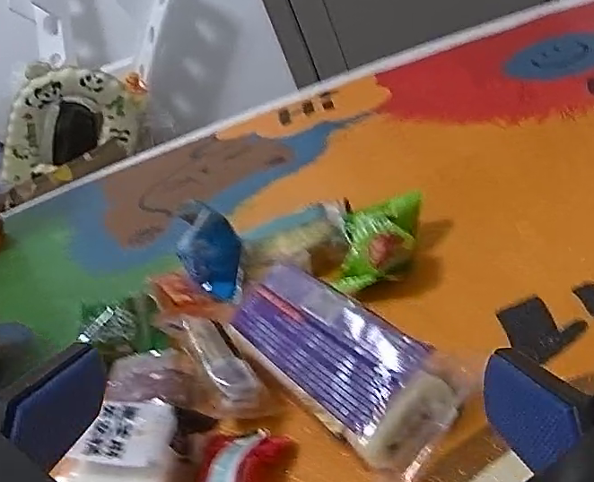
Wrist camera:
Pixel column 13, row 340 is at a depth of 416 millimeters.
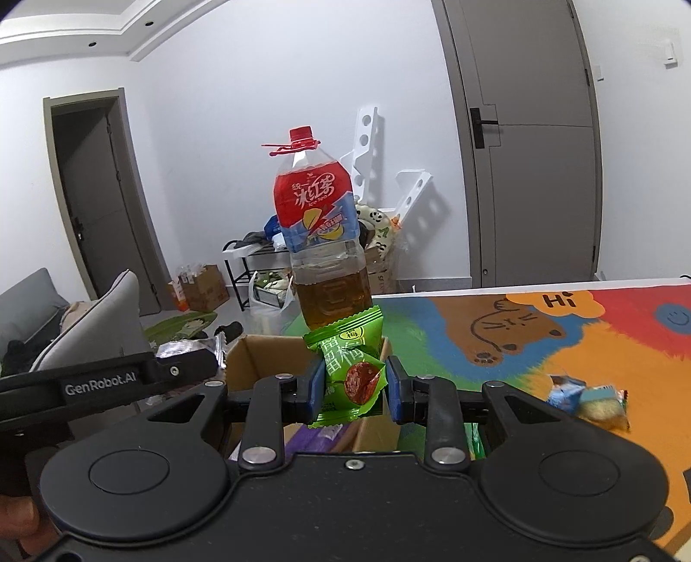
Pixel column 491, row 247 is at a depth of 1804 millimeters.
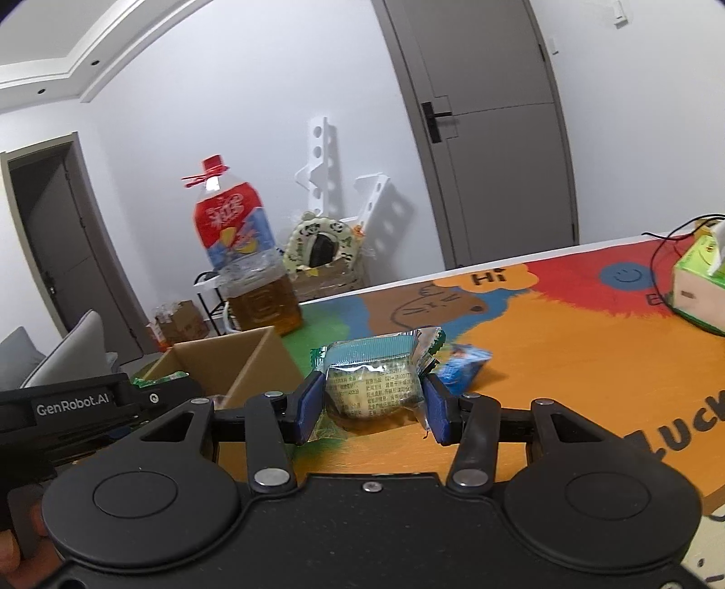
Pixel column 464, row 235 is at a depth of 1889 millimeters.
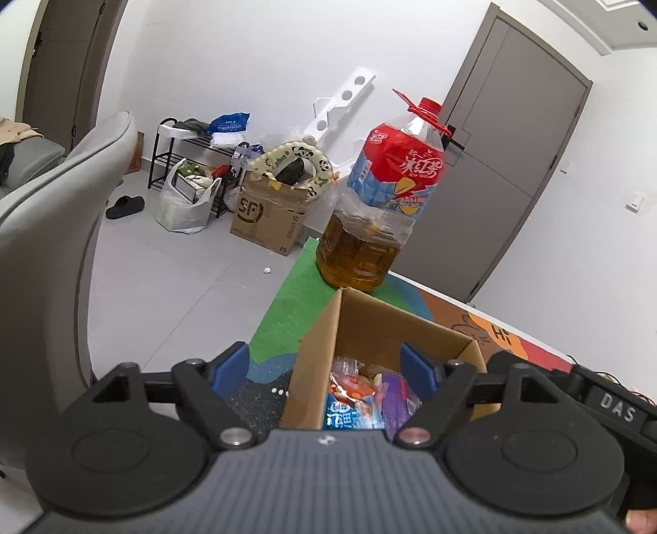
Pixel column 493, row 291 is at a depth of 1846 millimeters.
